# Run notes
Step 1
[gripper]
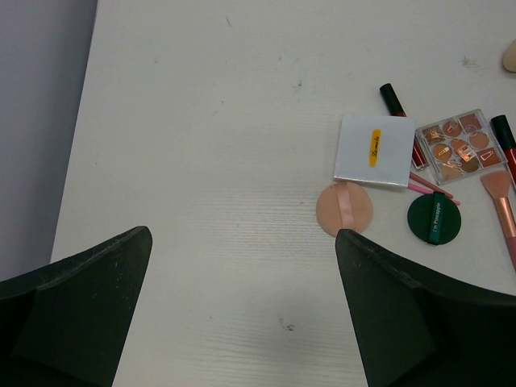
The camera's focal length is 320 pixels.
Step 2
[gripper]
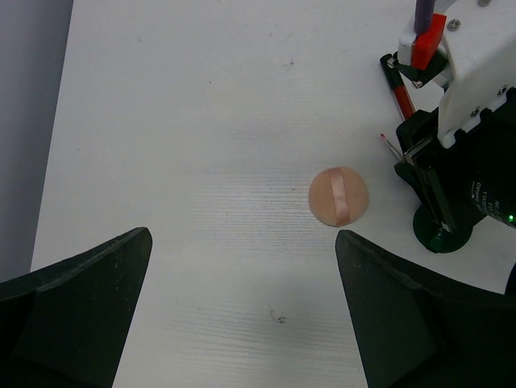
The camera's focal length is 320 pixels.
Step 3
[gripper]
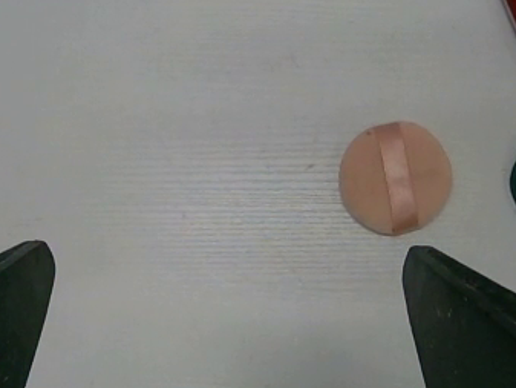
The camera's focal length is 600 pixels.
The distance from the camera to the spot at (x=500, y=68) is thirty-two centimetres.
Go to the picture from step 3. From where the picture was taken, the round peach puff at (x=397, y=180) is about thirty-one centimetres away.
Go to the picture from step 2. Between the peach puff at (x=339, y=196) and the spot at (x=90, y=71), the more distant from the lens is the spot at (x=90, y=71).
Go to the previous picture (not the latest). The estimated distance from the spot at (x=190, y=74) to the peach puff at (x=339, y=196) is twenty-two centimetres.
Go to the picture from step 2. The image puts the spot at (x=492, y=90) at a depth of seventeen centimetres.
